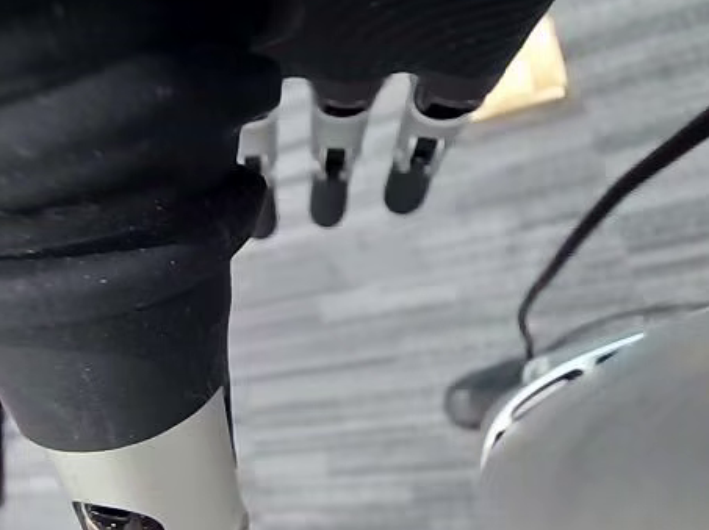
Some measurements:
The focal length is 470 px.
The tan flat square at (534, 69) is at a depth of 66 cm.
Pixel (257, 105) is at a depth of 6 cm.
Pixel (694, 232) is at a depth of 58 cm.
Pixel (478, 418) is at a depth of 58 cm.
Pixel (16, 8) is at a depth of 4 cm.
